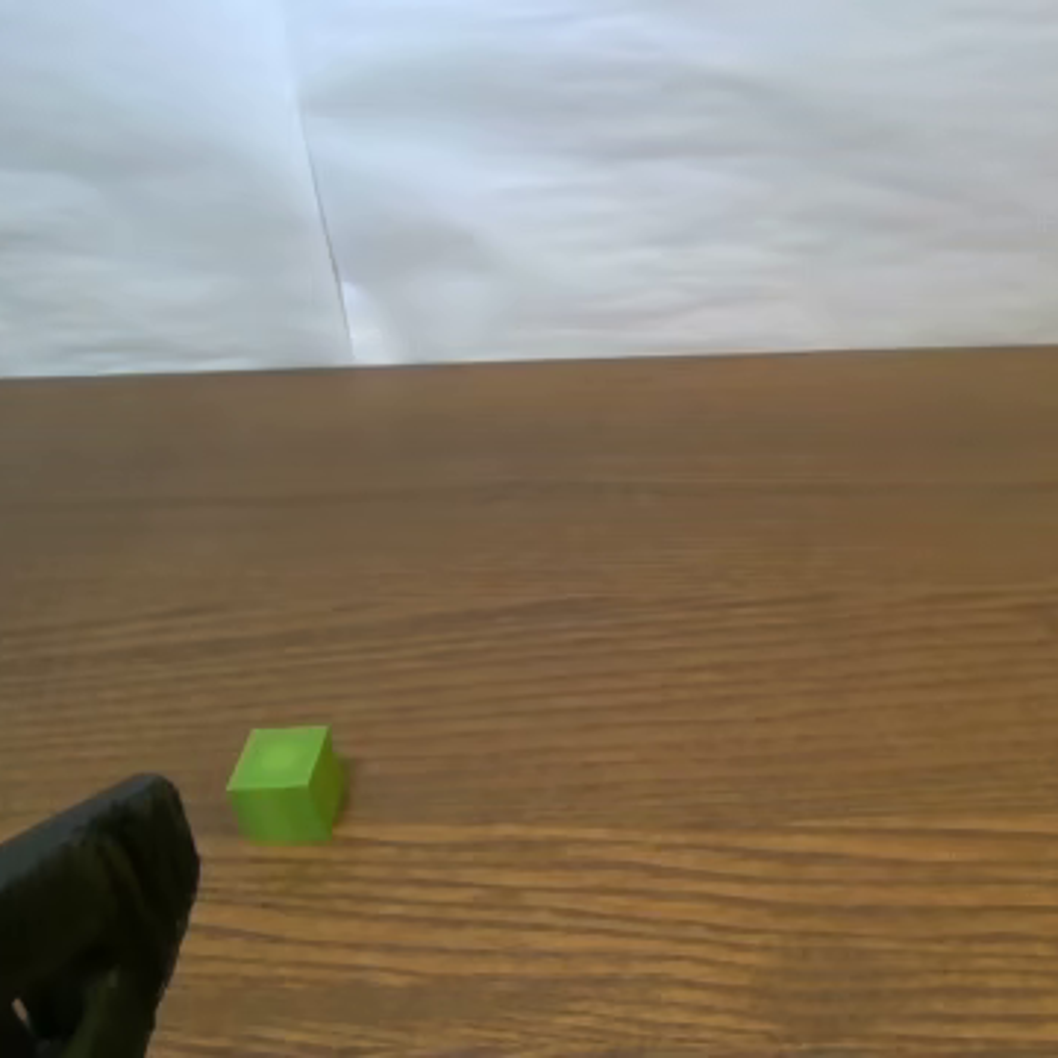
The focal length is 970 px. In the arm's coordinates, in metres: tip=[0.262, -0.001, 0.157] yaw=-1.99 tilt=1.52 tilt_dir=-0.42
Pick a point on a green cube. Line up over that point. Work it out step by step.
Green cube: at (286, 780)
Going straight down, the gripper lands: below the picture
Gap right in the picture: about -0.128 m
Gap up in the picture: about 0.153 m
Picture right, in the arm's axes = (cos(yaw), sin(yaw)) = (cos(-1.99), sin(-1.99)) = (-0.407, -0.913)
Picture up, in the arm's axes = (-sin(yaw), cos(yaw)) = (0.913, -0.407)
Move = gap right * picture right + gap up * picture up = -0.128 * (-0.407, -0.913) + 0.153 * (0.913, -0.407) = (0.192, 0.055) m
Target = tip + move = (0.262, -0.001) + (0.192, 0.055) = (0.454, 0.054) m
Distance to move = sqrt(0.192^2 + 0.055^2) = 0.200 m
Lined up before moving (within 0.02 m)? 0.200 >= 0.02, so no
